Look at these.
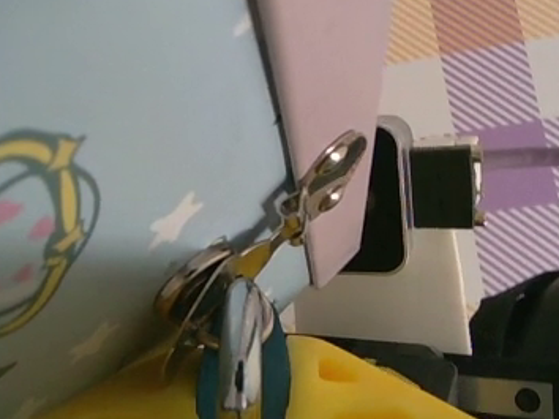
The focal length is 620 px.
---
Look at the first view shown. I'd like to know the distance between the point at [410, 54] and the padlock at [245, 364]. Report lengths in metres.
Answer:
0.661 m.
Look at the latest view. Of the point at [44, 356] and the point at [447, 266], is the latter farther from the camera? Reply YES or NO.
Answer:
YES.
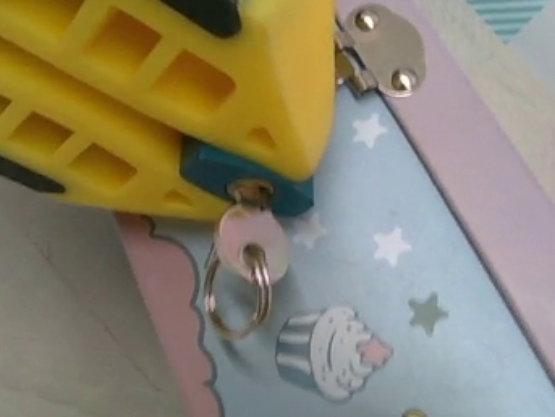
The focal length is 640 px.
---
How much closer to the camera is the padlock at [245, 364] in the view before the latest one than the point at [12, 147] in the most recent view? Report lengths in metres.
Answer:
0.034 m.
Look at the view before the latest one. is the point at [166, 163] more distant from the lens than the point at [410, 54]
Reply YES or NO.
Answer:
NO.
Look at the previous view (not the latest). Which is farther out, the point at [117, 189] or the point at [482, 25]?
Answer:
The point at [482, 25].
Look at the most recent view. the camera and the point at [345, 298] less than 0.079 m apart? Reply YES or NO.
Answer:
NO.
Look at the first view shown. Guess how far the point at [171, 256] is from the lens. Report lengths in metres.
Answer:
0.080 m.
